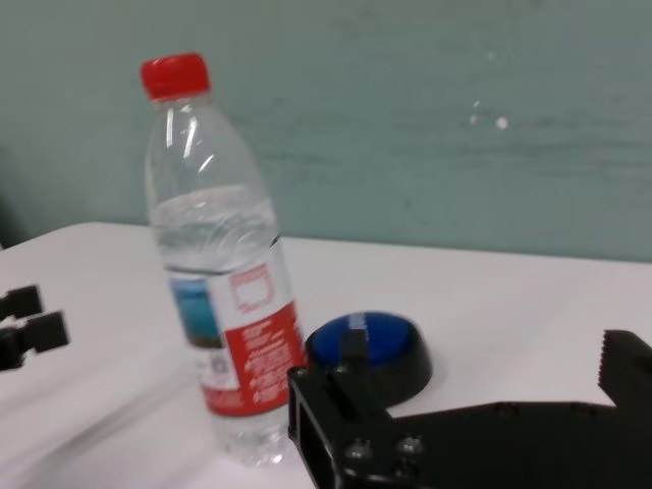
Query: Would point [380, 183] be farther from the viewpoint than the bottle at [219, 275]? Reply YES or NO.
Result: YES
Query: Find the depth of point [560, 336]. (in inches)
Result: 17.0in
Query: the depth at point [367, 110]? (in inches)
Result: 24.3in
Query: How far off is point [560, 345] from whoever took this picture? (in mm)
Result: 423mm
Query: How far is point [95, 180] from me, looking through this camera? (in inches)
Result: 37.4in
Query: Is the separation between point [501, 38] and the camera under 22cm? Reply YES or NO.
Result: NO
